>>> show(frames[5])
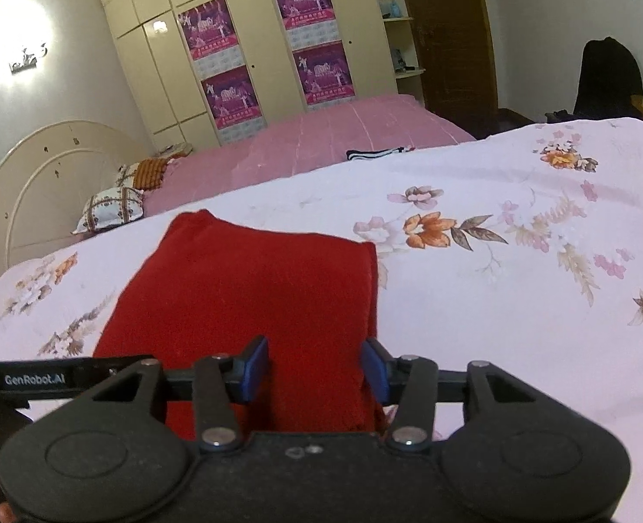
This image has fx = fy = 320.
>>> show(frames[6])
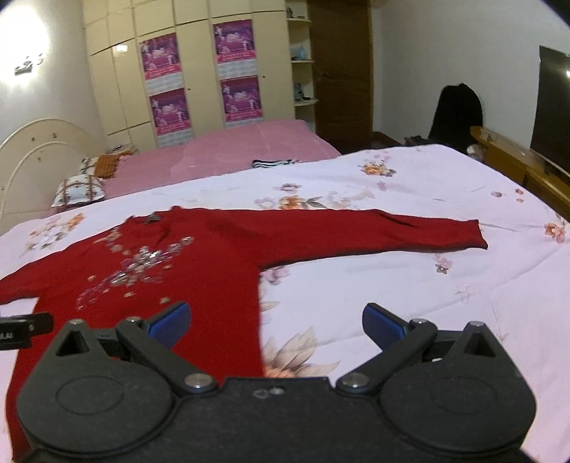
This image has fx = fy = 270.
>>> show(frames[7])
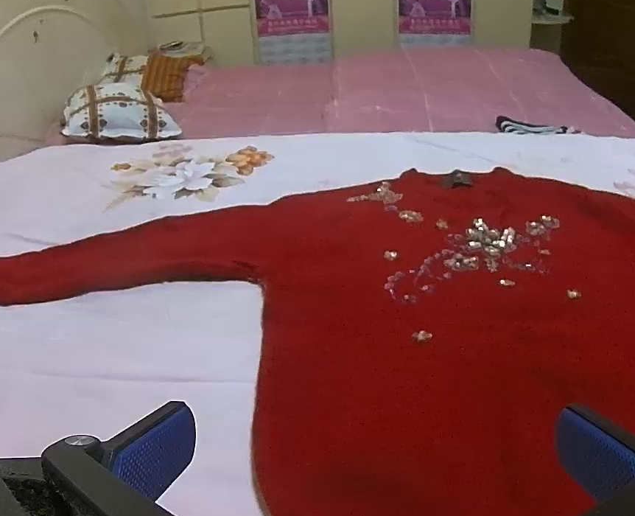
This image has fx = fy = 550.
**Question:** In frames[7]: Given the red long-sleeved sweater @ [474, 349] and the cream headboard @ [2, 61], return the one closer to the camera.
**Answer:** The red long-sleeved sweater

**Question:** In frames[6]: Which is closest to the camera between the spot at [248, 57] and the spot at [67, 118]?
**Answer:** The spot at [67, 118]

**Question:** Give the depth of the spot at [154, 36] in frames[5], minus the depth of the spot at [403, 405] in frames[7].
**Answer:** 4.7 ft

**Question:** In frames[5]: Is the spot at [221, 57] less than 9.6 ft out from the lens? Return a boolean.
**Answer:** True

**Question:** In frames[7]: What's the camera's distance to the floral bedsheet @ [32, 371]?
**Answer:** 1.5 ft

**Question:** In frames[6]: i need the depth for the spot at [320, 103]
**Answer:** 9.6 ft

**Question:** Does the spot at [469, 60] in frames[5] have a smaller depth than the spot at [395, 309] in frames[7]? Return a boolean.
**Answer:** False

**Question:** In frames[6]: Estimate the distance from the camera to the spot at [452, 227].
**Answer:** 1.3 ft

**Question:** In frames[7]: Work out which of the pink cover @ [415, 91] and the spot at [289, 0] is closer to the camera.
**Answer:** The pink cover @ [415, 91]

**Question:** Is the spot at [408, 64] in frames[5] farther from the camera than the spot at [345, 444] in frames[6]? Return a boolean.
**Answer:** True

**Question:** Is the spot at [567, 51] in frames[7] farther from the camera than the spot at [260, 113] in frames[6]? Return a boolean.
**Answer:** True

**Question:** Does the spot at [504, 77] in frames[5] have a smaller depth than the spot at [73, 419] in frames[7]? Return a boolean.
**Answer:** False

